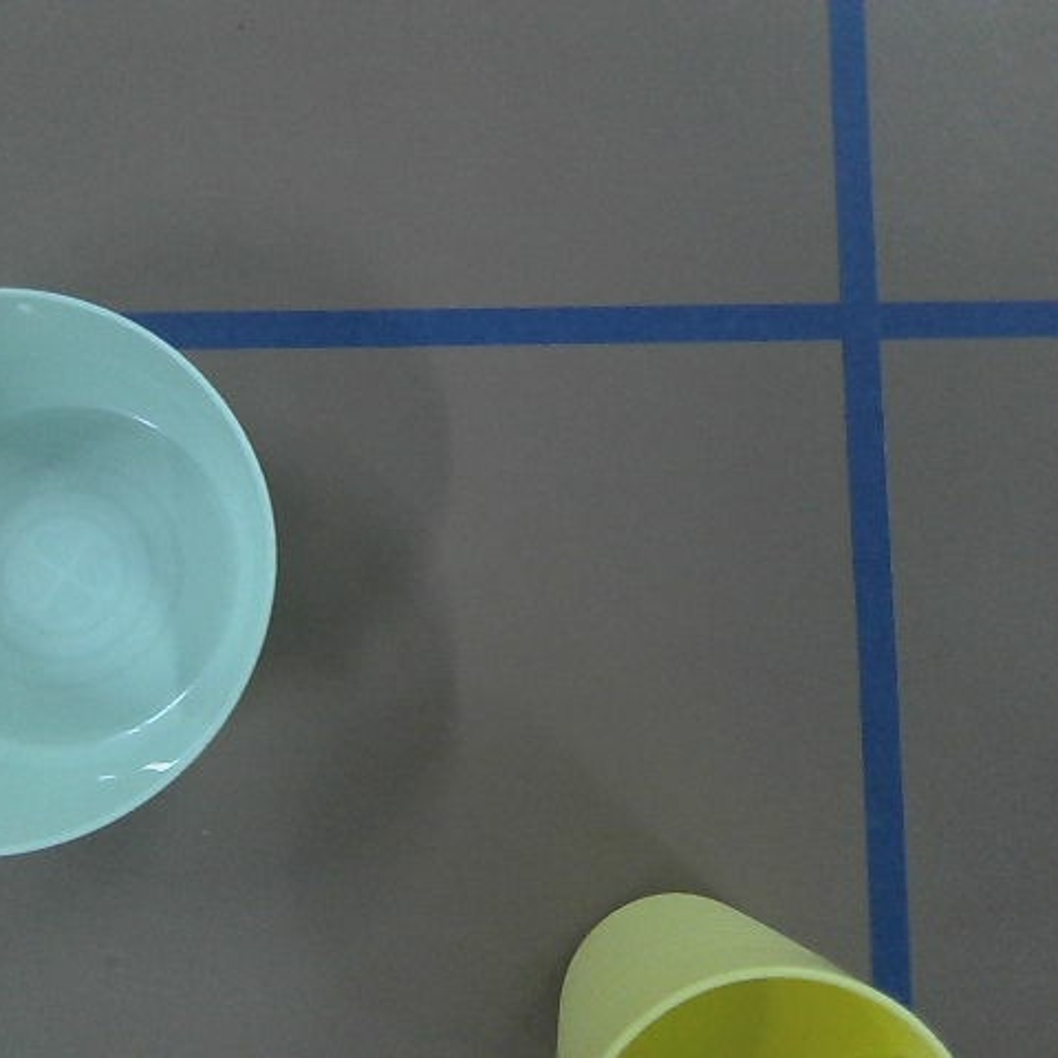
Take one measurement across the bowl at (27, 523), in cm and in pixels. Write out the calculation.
Physical size ~ 11.6 cm
Edge pixels: (27, 292), (27, 849)
Size in pixels = 849 - 292 = 557 px
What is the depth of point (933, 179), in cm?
27.0
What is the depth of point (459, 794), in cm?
25.5
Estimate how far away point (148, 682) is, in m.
0.251
